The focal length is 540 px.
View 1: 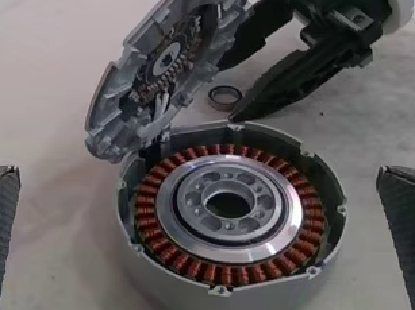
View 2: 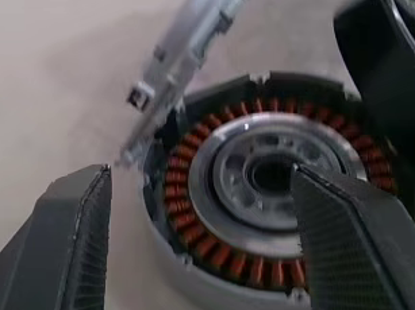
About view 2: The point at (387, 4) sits 12 cm from the camera.
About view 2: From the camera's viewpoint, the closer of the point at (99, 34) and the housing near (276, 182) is the housing near (276, 182).
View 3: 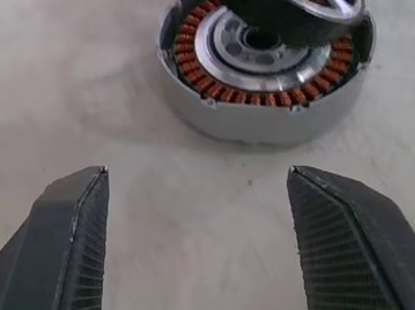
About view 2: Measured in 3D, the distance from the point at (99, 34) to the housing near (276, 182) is 14 cm.
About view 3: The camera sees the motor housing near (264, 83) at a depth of 22 cm.
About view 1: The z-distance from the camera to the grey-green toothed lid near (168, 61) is 20 cm.
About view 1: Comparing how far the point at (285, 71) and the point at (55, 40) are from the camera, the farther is the point at (55, 40).
